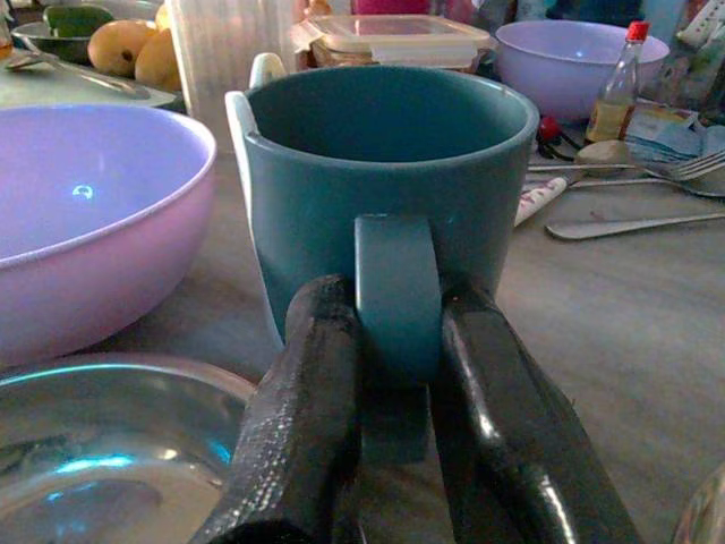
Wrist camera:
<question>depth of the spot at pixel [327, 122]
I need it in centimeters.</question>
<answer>Looks like 16.0 centimeters.</answer>
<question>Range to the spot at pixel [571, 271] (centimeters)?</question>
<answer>I'd say 21.9 centimeters.</answer>
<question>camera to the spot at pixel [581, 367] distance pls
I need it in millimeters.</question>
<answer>I'd say 170 millimeters.</answer>
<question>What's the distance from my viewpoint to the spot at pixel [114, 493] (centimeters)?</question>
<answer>About 12.5 centimeters.</answer>
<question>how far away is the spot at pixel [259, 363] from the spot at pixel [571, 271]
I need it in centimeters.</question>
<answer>That's roughly 15.1 centimeters.</answer>
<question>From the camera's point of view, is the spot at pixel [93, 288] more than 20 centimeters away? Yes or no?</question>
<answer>No.</answer>
